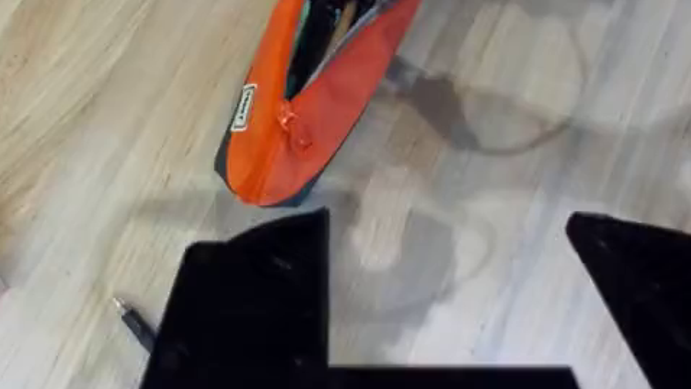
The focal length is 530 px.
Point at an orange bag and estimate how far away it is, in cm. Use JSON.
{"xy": [350, 0], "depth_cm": 43.2}
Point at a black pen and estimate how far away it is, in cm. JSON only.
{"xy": [135, 321], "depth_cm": 40.0}
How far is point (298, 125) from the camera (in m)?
0.35
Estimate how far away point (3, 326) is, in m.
0.40
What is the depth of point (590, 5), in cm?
48.7
